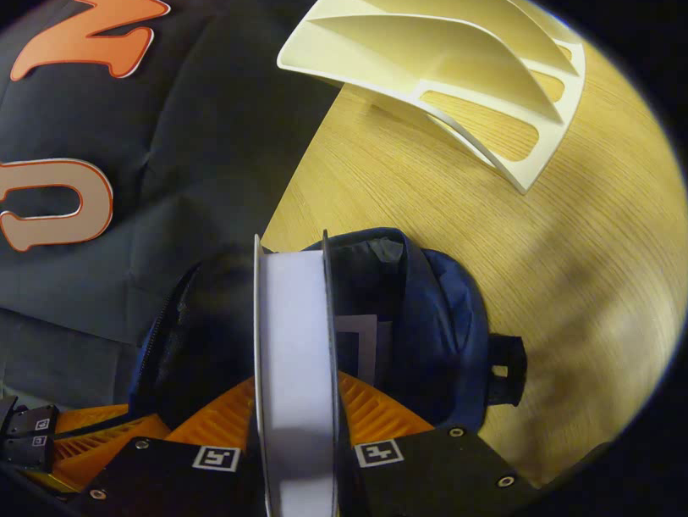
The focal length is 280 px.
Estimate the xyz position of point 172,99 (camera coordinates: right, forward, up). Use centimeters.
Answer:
(-27.8, 32.0, 32.4)

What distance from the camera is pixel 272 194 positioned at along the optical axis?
0.605m

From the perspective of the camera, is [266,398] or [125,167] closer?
[266,398]

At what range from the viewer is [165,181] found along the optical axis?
1.427ft

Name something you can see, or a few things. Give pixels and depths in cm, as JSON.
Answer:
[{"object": "open schoolbag", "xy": [420, 313], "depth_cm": 20.6}, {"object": "book", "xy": [292, 373], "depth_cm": 10.9}]

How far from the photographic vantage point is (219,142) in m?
0.437

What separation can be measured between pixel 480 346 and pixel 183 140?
0.557 m

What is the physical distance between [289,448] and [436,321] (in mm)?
147

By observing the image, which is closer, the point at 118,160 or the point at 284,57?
the point at 284,57

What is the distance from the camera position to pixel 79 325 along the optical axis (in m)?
0.478

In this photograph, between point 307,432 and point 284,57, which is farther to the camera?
point 284,57

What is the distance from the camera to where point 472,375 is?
0.162 m

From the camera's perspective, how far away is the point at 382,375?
220 mm

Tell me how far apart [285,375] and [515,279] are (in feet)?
0.626

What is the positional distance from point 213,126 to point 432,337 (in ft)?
1.674

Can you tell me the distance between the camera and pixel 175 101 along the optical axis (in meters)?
0.326

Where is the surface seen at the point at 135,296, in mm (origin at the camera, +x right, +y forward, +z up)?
(-562, 569, -121)

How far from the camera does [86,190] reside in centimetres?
32.5
